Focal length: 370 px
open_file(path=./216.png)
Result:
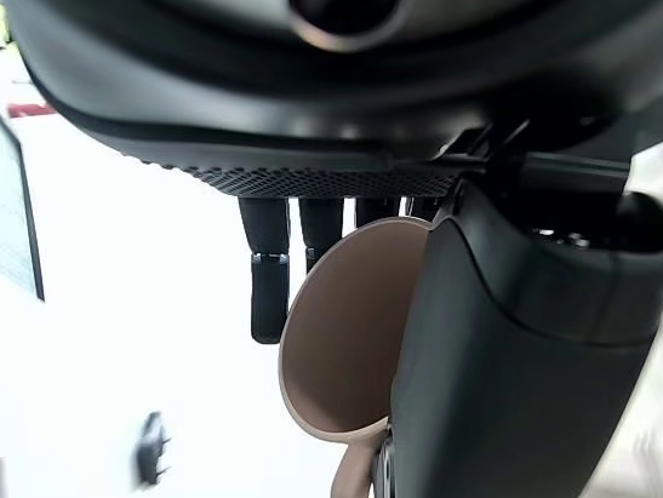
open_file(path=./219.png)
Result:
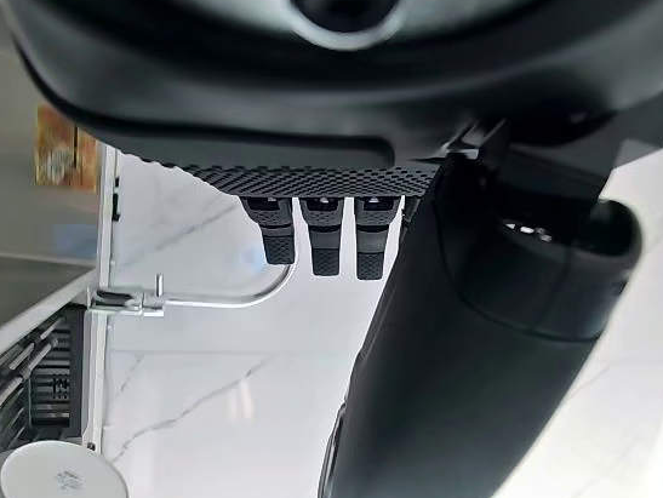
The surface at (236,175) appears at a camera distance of 9.7 cm.
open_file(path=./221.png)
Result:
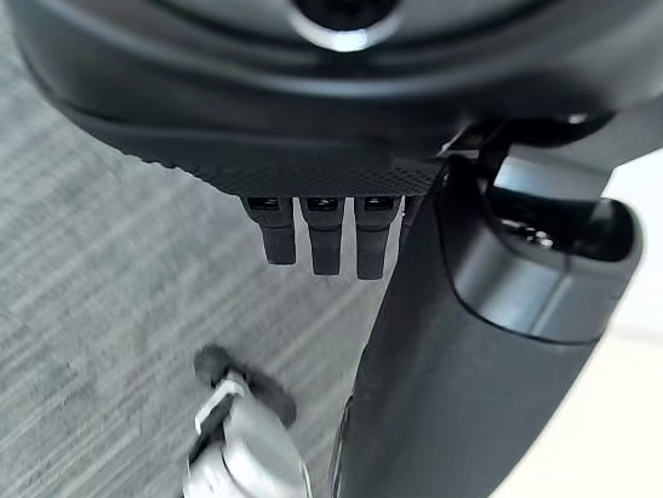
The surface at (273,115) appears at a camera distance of 5.2 cm.
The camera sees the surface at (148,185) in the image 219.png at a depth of 68.6 cm.
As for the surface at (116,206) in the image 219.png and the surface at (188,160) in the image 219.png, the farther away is the surface at (116,206) in the image 219.png.
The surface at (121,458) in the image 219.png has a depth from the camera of 74.6 cm.
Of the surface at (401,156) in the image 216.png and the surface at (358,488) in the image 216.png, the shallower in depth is the surface at (401,156) in the image 216.png.
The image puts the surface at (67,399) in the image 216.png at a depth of 33.7 cm.
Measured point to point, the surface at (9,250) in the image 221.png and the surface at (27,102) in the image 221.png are 21.7 cm apart.
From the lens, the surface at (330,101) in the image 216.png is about 5.1 cm away.
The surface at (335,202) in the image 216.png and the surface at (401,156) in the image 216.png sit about 8.8 cm from each other.
